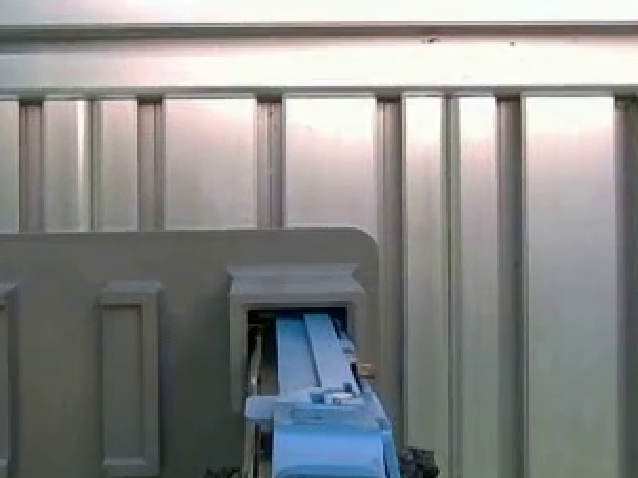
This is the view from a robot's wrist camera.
> Pixel column 207, row 72 — depth?
Around 27.1cm.
> Pixel column 15, row 144 — depth?
Around 26.9cm.
> Pixel column 466, row 323 — depth?
Around 28.5cm.
